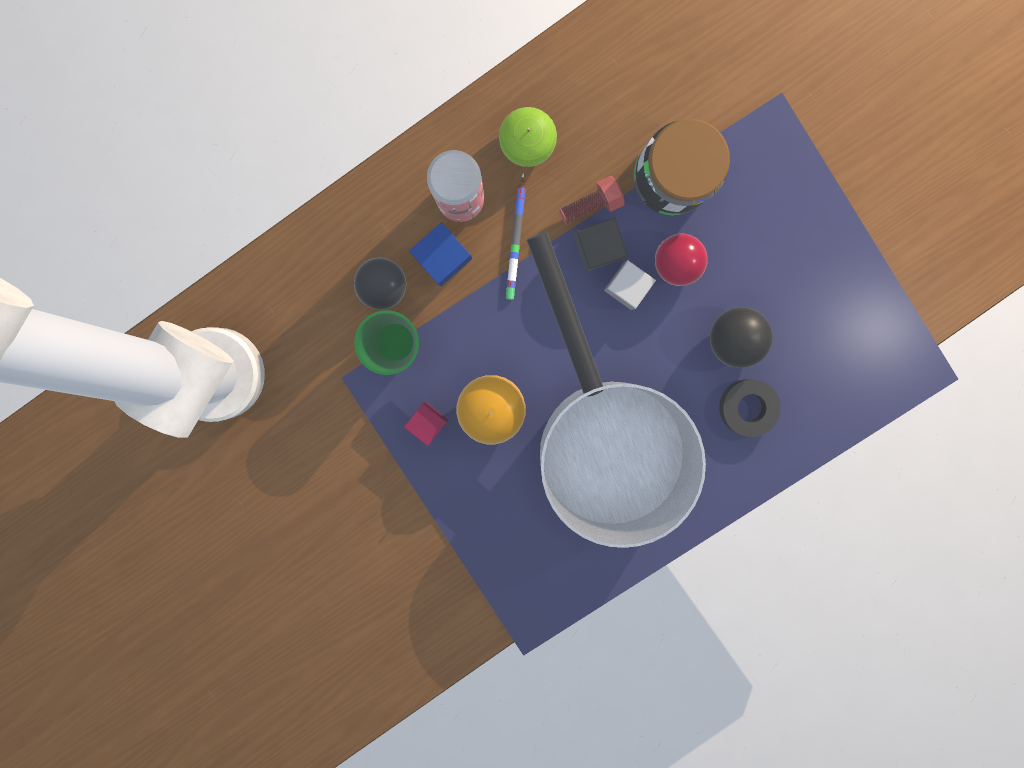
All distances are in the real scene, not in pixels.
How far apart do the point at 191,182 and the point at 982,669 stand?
5.745ft

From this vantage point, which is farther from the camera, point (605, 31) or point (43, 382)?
point (605, 31)

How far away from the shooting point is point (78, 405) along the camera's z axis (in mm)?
1000

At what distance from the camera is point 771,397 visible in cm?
98.4

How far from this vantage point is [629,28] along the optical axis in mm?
983

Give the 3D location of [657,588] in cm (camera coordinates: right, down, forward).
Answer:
(27.6, 38.8, 167.6)

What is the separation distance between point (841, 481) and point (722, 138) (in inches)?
38.51

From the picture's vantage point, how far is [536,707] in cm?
168.6

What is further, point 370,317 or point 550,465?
point 550,465

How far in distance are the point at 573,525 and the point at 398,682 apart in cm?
29.3

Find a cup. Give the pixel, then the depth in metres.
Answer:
[386, 342], 0.992 metres

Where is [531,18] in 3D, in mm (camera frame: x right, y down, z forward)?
(36, -670, 1619)

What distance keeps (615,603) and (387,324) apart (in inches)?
35.74

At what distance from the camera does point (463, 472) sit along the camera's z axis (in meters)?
1.00

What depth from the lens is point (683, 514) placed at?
919 mm

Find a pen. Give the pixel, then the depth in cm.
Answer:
(516,240), 98.2 cm

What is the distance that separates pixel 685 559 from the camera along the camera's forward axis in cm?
167.4

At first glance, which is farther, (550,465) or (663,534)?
(550,465)

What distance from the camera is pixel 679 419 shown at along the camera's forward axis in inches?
37.82
